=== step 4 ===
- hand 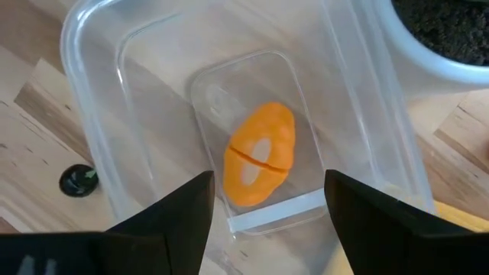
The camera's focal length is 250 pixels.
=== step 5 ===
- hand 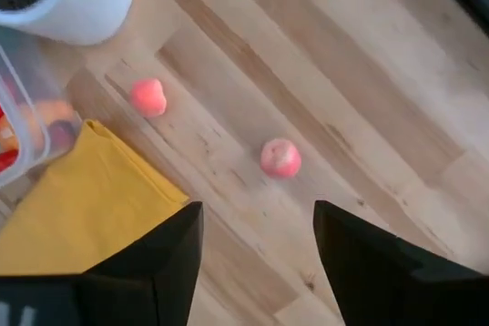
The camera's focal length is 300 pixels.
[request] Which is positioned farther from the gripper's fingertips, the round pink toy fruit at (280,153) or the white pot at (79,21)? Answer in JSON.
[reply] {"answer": "white pot"}
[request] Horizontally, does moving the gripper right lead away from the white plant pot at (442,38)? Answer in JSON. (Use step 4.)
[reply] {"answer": false}
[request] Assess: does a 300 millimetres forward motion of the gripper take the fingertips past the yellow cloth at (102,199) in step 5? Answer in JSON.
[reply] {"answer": true}
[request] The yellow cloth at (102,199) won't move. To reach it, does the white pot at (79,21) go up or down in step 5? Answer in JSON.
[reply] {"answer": "down"}
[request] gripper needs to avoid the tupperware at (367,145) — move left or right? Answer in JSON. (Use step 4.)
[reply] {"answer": "left"}
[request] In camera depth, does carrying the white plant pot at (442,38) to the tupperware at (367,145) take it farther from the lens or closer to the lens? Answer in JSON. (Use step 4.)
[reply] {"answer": "farther"}
